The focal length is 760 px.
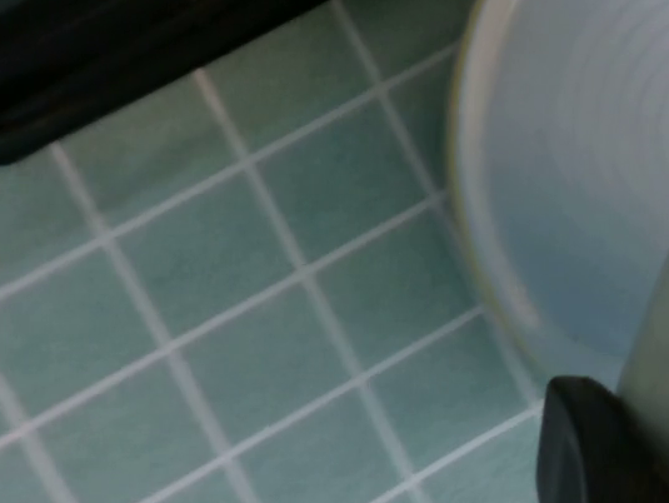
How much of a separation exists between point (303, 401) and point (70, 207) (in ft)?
0.317

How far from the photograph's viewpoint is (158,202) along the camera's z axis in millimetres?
242

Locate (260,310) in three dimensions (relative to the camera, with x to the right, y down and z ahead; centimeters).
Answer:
(-2.4, 1.9, 24.8)

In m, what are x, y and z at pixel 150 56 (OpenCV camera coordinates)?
(-0.056, -0.059, 0.231)

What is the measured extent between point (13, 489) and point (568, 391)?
0.626 ft

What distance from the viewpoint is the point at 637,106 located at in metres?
0.251

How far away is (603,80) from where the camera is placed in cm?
24.7

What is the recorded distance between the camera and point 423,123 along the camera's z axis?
25.5cm

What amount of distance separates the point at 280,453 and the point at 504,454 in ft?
0.252

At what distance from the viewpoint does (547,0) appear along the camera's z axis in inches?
9.43

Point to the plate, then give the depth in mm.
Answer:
(604,120), 248 mm

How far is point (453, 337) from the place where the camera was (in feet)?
0.848

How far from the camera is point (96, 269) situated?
0.785 ft

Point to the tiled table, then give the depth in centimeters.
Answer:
[241,310], 24.6 centimeters

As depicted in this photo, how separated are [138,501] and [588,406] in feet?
0.590

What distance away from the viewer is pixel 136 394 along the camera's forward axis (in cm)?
24.2
